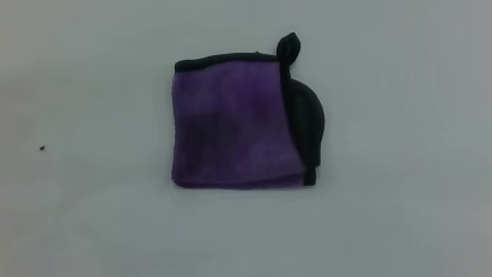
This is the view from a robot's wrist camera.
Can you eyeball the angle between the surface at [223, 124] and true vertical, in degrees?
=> 84
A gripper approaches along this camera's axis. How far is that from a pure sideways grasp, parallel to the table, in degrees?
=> 55
